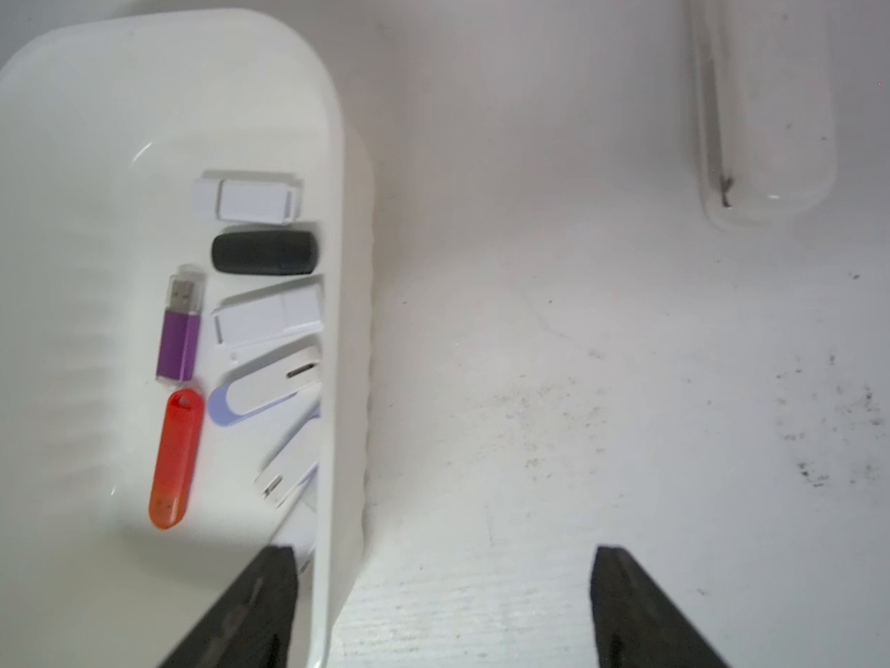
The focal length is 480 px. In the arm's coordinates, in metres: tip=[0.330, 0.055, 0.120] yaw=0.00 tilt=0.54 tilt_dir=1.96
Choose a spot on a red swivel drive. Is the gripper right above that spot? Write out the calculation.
Red swivel drive: pixel (180, 438)
Where the gripper would land: (487, 438)
Gap right in the image ≈ -0.146 m
Gap up in the image ≈ -0.007 m
Image right, in the arm's axes = (cos(yaw), sin(yaw)) = (cos(0.00), sin(0.00)) = (1.000, 0.000)
Image up, in the arm's axes = (-sin(yaw), cos(yaw)) = (0.000, 1.000)
Move = gap right × image right + gap up × image up = -0.146 × (1.000, 0.000) + (-0.007) × (0.000, 1.000) = (-0.146, -0.007) m
Target = tip + move = (0.330, 0.055) + (-0.146, -0.007) = (0.184, 0.048) m
Distance to move = √((-0.146)² + (-0.007)²) = 0.146 m
Lined up (within 0.02 m)? 0.146 ≥ 0.02, so no
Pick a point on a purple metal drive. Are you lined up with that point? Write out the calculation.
Purple metal drive: pixel (180, 334)
Where the gripper would land: (487, 438)
Gap right in the image ≈ -0.148 m
Gap up in the image ≈ 0.040 m
Image right, in the arm's axes = (cos(yaw), sin(yaw)) = (cos(0.00), sin(0.00)) = (1.000, 0.000)
Image up, in the arm's axes = (-sin(yaw), cos(yaw)) = (0.000, 1.000)
Move = gap right × image right + gap up × image up = -0.148 × (1.000, 0.000) + 0.040 × (0.000, 1.000) = (-0.148, 0.040) m
Target = tip + move = (0.330, 0.055) + (-0.148, 0.040) = (0.182, 0.095) m
Distance to move = √((-0.148)² + 0.040²) = 0.153 m
Lined up (within 0.02 m)? 0.153 ≥ 0.02, so no
